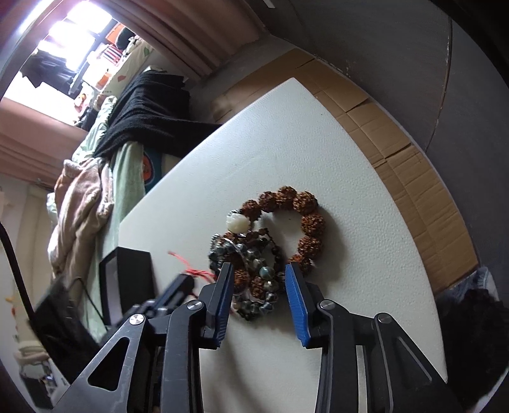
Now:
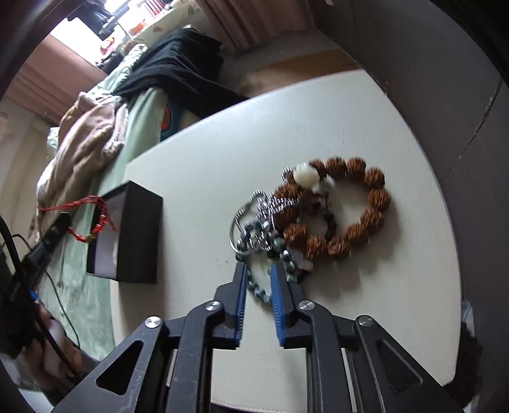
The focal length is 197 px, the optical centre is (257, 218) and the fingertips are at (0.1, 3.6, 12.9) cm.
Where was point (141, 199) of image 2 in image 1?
[130, 260]
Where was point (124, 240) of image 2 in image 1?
[125, 295]
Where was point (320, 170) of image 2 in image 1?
[253, 210]
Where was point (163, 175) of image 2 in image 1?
[146, 231]
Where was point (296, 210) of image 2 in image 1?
[237, 256]
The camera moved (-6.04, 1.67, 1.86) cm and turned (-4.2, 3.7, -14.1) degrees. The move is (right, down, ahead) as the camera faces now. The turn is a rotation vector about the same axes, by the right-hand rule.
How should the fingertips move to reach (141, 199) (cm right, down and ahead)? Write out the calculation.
Match in image 1: (130, 260)
Lens distortion: too large to triangulate
Depth ~ 20.0 cm
Right of the camera ~ -13.5 cm
Down from the camera ~ -2.2 cm
Offset = (right, down, depth) - fingertips = (-13.5, -2.2, 20.0) - (0.1, 3.6, 12.9) = (-13.6, -5.8, 7.1) cm
Between the fingers? no
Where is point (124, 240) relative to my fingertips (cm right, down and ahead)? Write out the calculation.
Match in image 1: (125, 295)
Lens distortion: too large to triangulate
Depth ~ 17.4 cm
Right of the camera ~ -14.1 cm
Down from the camera ~ 2.3 cm
Offset = (right, down, depth) - fingertips = (-14.1, 2.3, 17.4) - (0.1, 3.6, 12.9) = (-14.2, -1.3, 4.5) cm
Between the fingers? no
